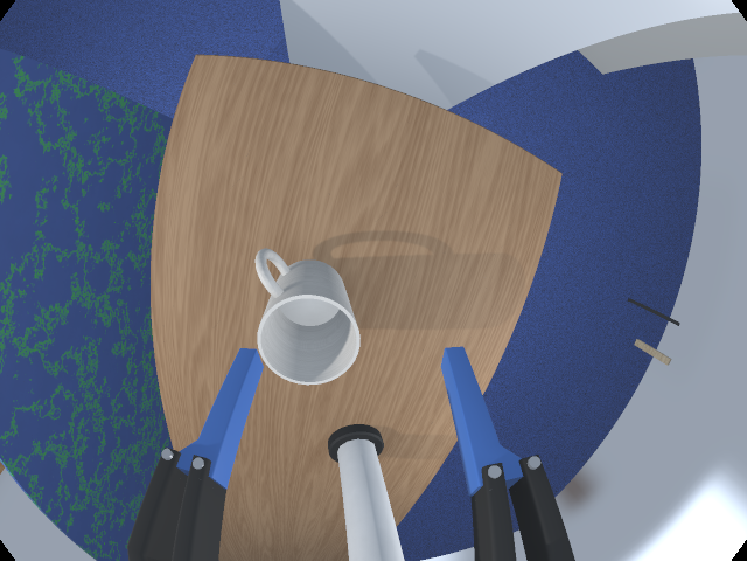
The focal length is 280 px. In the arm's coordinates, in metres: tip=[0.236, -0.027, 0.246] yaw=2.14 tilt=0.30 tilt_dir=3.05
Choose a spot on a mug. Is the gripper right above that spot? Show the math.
Mug: at (306, 324)
Going straight down, the gripper lands at: (328, 260)
Gap right in the picture: about -0.032 m
Gap up in the picture: about -0.076 m
Picture right, in the arm's axes = (cos(yaw), sin(yaw)) = (cos(2.14), sin(2.14)) = (-0.539, 0.842)
Picture up, in the arm's axes = (-sin(yaw), cos(yaw)) = (-0.842, -0.539)
Move = gap right * picture right + gap up * picture up = -0.032 * (-0.539, 0.842) + (-0.076) * (-0.842, -0.539) = (0.081, 0.014) m
New position = tip + move = (0.236, -0.027) + (0.081, 0.014) = (0.317, -0.013) m
Length of the move = sqrt(0.081^2 + 0.014^2) = 0.082 m
Lined up (within 0.02 m)? 0.082 >= 0.02, so no
